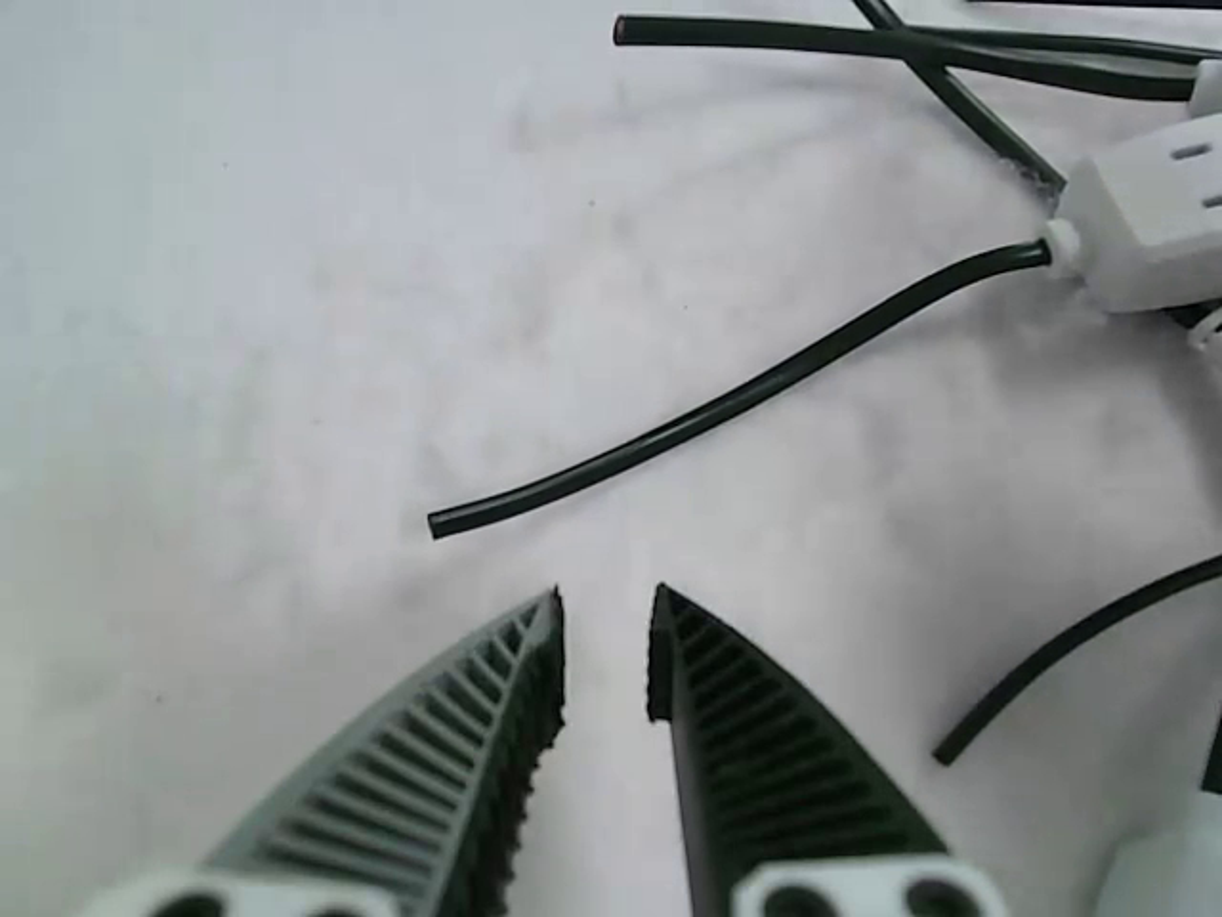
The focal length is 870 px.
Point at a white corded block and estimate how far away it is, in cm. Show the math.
Position in the image: (1152, 262)
Edge pixels: (1133, 140), (1133, 310)
Apparent size = 310 - 140 = 170 px
Actual size ≈ 2.9 cm
Distance = focal length * actual size / apparent size = 870 * 2.9 / 170 = 14.8 cm
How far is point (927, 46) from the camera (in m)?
0.167
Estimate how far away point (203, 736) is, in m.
0.146
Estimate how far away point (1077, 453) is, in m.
0.147
